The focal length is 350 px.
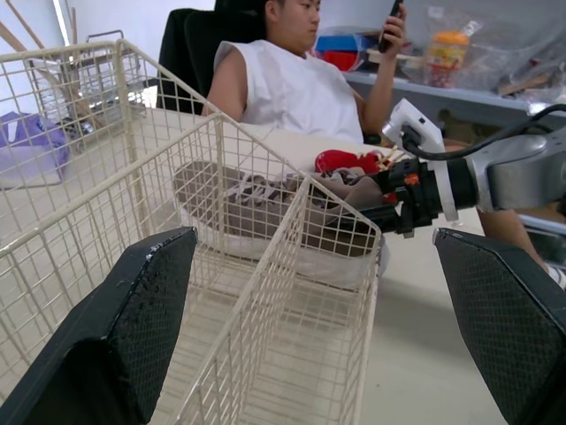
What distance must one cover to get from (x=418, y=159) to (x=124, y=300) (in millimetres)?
297

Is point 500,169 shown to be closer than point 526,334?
No

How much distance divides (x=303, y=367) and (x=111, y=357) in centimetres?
27.1

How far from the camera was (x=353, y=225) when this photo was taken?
30.0 centimetres

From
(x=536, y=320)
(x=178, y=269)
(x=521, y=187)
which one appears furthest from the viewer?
(x=521, y=187)

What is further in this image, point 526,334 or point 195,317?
point 195,317

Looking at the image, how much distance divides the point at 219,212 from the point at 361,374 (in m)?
0.200

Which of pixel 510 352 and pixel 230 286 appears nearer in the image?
pixel 510 352

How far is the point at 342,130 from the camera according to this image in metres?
1.056

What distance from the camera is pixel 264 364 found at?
301 millimetres

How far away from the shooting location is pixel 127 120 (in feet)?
0.956

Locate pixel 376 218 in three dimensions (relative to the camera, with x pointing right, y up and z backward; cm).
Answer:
(8.1, -0.5, -30.7)

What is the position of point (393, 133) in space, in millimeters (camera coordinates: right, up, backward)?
(96, 68, -302)

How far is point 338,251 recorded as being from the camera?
334 mm

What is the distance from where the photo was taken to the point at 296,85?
1.028 meters

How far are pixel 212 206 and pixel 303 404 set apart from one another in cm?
18.6

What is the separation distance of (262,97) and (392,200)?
0.764 metres

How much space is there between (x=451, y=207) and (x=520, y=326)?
0.265 metres

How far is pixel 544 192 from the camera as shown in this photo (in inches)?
11.00

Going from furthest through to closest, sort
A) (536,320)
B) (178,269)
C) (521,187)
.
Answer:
(521,187) > (178,269) > (536,320)

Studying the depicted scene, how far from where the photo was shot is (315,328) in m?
0.334

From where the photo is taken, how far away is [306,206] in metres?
0.298

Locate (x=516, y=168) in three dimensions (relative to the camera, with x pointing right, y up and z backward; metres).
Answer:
(0.189, 0.035, -0.279)
